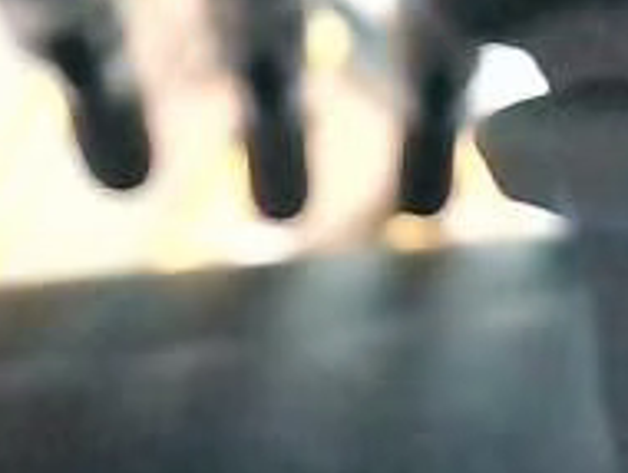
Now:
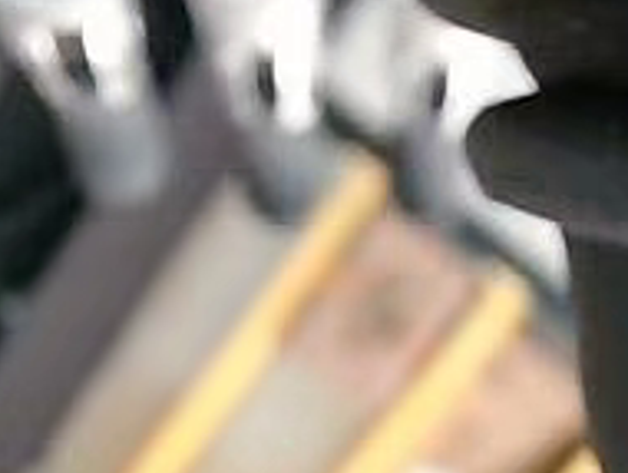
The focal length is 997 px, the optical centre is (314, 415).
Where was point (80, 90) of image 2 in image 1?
moved
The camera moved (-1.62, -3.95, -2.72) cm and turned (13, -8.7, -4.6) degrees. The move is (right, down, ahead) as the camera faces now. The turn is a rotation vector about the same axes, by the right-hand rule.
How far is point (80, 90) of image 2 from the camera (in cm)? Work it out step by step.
Same point in image 1: it moved, so can't triangulate
Depth ~ 14.6 cm
